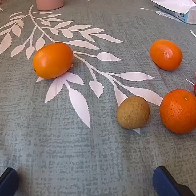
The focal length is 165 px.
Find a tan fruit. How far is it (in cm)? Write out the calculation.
Location: (133, 111)
Edges: (132, 128), (134, 95)
Size in pixels = sqrt((134 - 132)^2 + (128 - 95)^2) = 33 px
Real size: about 2.6 cm
Depth = focal length * real size / size in pixels = 165 * 2.6 / 33 = 13.0 cm
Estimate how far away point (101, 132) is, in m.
0.13
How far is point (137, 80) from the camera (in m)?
0.17
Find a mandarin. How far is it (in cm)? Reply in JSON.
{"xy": [180, 110], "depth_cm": 11.6}
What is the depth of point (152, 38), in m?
0.23
